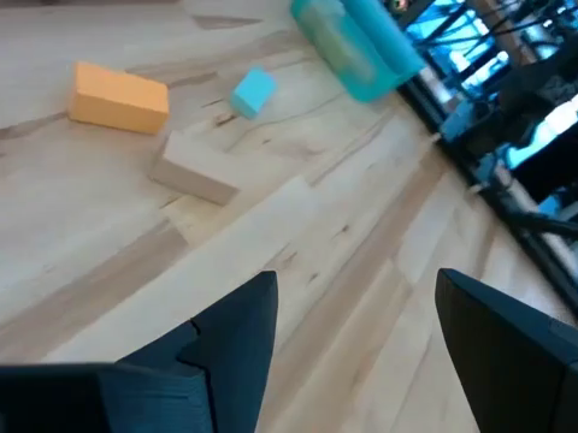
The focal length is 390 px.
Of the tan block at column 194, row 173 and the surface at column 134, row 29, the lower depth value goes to the tan block at column 194, row 173.
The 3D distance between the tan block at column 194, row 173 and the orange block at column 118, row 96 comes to 7.3 cm.
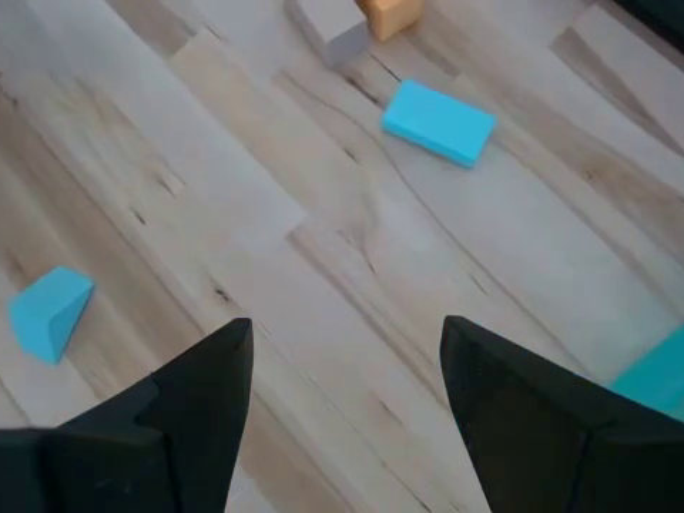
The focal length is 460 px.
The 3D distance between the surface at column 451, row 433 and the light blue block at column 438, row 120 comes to 18.1 cm.
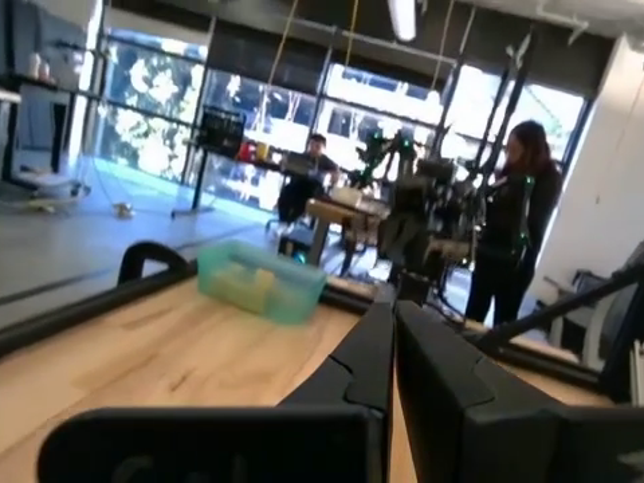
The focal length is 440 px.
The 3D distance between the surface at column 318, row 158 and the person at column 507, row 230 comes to 281.9 cm.
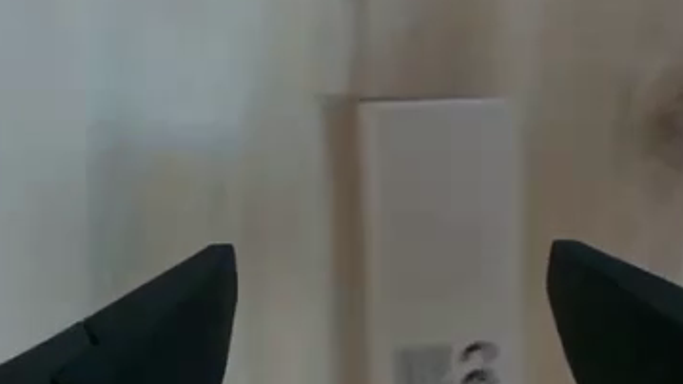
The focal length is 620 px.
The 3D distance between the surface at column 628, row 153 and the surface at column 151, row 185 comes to 10.4 cm.
